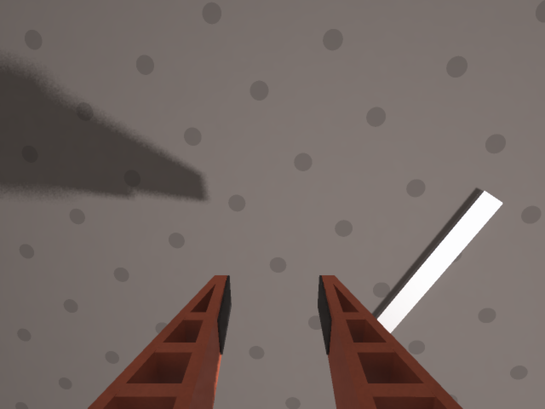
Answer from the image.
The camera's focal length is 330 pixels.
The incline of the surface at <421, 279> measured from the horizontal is 0°.
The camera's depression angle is 76°.
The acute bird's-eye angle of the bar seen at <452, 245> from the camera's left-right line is 58°.
